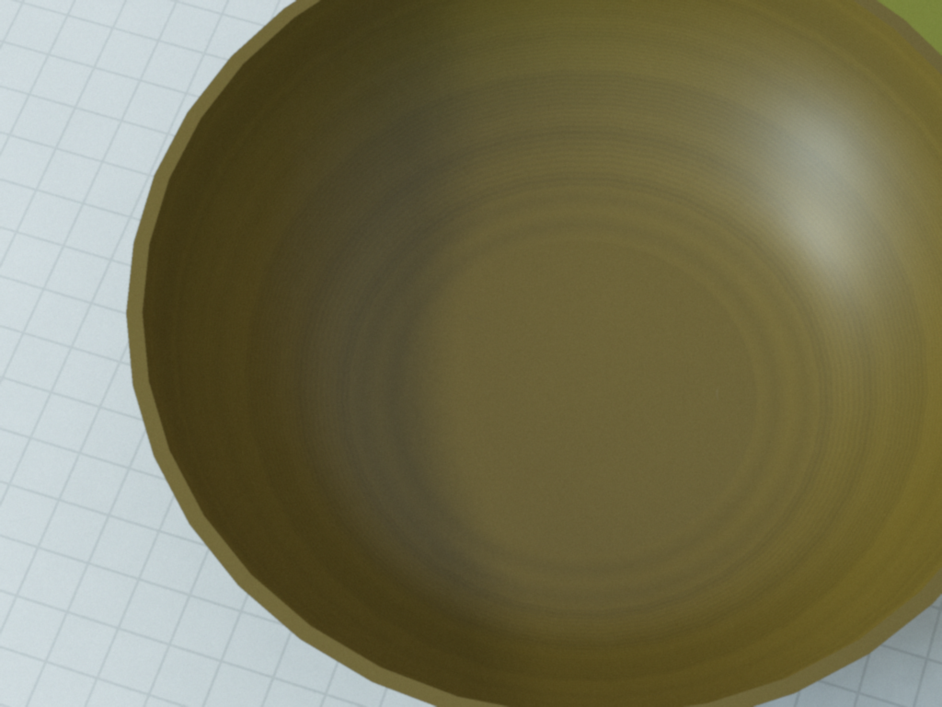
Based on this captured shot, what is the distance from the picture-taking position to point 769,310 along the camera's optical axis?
1.686 feet

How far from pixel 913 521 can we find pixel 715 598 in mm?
40

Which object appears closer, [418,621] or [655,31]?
[418,621]

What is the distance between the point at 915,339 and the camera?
0.495m

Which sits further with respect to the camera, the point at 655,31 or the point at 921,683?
the point at 655,31

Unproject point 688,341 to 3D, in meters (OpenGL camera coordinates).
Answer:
(0.044, 0.002, -0.512)

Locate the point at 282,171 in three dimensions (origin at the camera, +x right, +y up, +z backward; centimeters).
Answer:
(-3.7, 3.6, -50.6)

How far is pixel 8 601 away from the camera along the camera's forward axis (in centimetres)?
49.4

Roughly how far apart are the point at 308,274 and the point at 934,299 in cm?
12.3

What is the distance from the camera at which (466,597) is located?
0.484 meters

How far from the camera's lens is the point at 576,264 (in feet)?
1.707

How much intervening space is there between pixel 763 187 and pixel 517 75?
0.055 m

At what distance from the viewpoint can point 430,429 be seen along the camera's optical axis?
1.655 feet

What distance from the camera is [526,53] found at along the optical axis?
52.1 cm

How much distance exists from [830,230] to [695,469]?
56 millimetres

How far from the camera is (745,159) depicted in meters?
0.520

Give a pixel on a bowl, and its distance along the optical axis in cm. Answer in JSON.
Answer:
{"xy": [558, 341], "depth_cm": 51.3}
